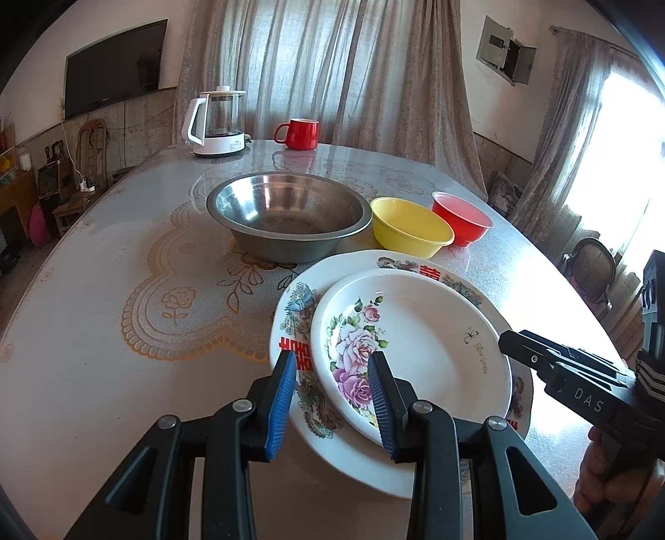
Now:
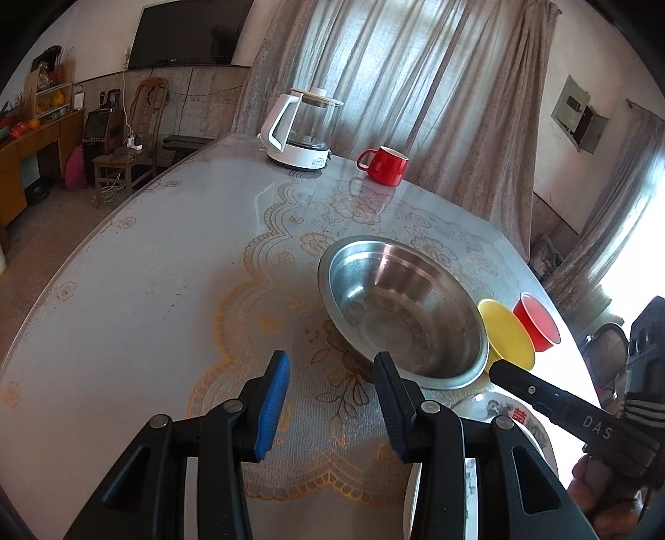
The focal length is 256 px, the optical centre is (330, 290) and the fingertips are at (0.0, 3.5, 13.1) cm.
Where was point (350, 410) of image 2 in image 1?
[245, 289]
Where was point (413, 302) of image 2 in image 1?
[303, 211]
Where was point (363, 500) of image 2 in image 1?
[257, 358]
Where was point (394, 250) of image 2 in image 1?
[271, 178]
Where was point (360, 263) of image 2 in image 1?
[248, 195]
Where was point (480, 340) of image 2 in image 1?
[363, 211]
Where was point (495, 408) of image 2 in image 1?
[390, 264]
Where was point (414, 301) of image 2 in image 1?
[303, 209]
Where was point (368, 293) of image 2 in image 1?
[267, 217]
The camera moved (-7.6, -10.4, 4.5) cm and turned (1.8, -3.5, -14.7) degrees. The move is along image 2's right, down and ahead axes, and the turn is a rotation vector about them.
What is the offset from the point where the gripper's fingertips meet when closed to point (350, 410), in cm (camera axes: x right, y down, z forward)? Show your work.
In image 1: (245, 289)
Lens distortion: too large to triangulate
Estimated depth ~ 18.0 cm
Right of the camera ~ 1.5 cm
Down from the camera ~ 9.2 cm
Offset = (right, down, depth) - fingertips = (1.5, 9.2, 18.0) - (0.0, 3.5, 13.1) = (1.5, 5.7, 4.9) cm
Is that point where the fingertips would close? no
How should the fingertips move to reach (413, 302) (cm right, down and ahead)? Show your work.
In image 1: (303, 211)
Lens distortion: small
Corrected for the turn = (303, 211) rotated by (-1.8, 3.5, 14.7) degrees = (338, 218)
Disparity in y = 218 - 302 = -84 px
Pixels from centre = 218 - 290 = -72 px
Depth = (focal length * move down - pixels from centre * move ahead) / disparity = (256 * (-10.4) - (-72) * 4.5) / (-84) = (-2662.4 - (-324)) / (-84) = -2338.4 / (-84) = 27.8 cm
Right of the camera ~ 9.4 cm
Down from the camera ~ 1.4 cm
Offset = (right, down, depth) - fingertips = (9.4, 1.4, 27.8) - (0.0, 3.5, 13.1) = (9.4, -2.1, 14.7) cm
Is that point where the fingertips would close? no
